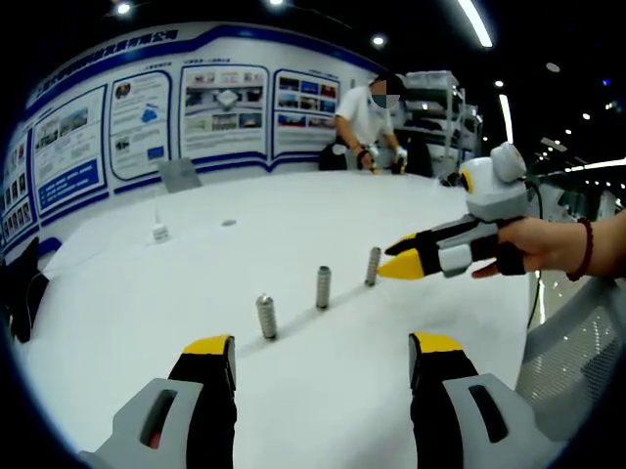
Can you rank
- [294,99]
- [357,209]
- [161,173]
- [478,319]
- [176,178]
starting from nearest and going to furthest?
[478,319] → [357,209] → [161,173] → [176,178] → [294,99]

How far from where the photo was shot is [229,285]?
10.61 inches

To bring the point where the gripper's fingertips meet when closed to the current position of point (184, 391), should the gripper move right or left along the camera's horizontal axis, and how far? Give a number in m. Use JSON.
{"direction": "left", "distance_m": 0.056}

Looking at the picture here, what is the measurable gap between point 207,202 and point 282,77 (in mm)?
2061

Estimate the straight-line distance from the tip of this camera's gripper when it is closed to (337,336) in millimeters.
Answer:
101

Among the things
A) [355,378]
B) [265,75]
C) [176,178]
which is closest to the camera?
[355,378]

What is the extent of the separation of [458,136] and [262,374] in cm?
346.8

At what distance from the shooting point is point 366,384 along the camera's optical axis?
15.0 centimetres

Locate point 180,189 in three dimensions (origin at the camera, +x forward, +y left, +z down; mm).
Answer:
(1115, 902, -333)

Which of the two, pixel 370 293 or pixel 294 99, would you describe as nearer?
pixel 370 293

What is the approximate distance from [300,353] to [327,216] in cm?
39.4

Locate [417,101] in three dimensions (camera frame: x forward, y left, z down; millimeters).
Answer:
(2193, -1393, -1953)

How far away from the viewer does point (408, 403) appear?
0.127 m

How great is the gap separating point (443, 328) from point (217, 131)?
2.241 m

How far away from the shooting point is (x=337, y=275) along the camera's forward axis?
1.006 ft

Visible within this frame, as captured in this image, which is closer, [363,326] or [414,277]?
[414,277]

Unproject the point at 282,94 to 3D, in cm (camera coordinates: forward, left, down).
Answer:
(189.8, 40.5, -164.3)

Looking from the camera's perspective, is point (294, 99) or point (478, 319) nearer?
point (478, 319)

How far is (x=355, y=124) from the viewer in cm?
133.8

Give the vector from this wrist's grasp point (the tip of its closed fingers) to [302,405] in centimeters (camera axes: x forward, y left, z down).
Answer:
(1.7, 1.6, 7.9)

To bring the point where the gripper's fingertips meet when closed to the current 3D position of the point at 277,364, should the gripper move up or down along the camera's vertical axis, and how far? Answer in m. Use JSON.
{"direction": "down", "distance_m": 0.060}

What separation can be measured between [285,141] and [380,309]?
92.97 inches

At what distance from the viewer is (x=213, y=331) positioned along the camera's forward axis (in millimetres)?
194

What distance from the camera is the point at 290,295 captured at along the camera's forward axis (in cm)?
26.1

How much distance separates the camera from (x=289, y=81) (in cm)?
186.3

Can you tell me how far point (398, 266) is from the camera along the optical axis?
202 millimetres

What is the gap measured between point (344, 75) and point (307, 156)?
136.9 cm
